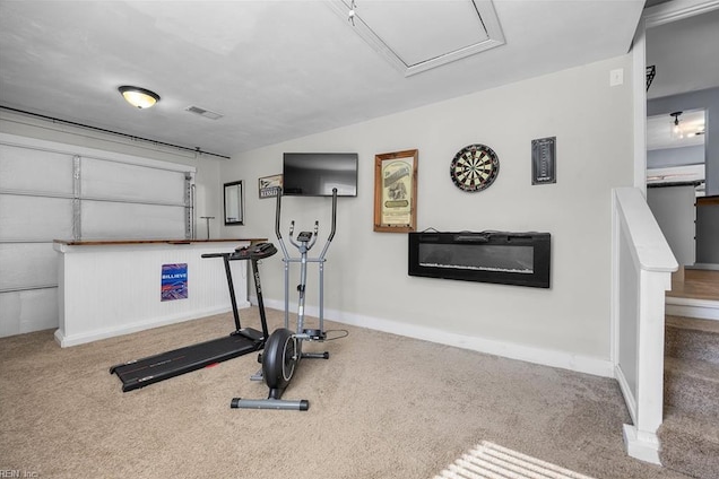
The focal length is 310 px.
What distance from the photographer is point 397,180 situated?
11.5ft

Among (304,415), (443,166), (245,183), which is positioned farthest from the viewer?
(245,183)

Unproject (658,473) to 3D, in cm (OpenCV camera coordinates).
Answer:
(139, 109, 143)

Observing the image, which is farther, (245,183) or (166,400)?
(245,183)

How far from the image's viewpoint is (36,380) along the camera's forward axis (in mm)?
2400

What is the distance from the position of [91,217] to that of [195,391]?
3.40 meters

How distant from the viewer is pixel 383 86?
9.47 feet

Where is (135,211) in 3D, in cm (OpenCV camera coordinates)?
(-331, -41, 457)

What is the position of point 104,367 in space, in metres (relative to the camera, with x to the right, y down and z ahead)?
(-2.16, 1.09, 2.63)

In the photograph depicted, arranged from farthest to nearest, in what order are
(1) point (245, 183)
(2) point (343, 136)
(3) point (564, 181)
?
(1) point (245, 183), (2) point (343, 136), (3) point (564, 181)

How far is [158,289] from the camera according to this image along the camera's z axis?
3798 millimetres

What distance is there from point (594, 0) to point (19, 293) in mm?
6042

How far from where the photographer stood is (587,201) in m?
2.52

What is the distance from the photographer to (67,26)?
6.71 feet

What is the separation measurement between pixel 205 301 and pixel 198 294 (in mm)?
140

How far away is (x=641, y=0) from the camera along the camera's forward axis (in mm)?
1782

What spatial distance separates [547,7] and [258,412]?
3075mm

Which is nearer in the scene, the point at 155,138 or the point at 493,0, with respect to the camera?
the point at 493,0

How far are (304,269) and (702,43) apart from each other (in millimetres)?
4291

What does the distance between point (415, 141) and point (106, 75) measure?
2.91m

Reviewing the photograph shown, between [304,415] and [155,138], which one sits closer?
[304,415]

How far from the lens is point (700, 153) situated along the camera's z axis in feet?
24.5

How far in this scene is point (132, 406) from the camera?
6.72 ft
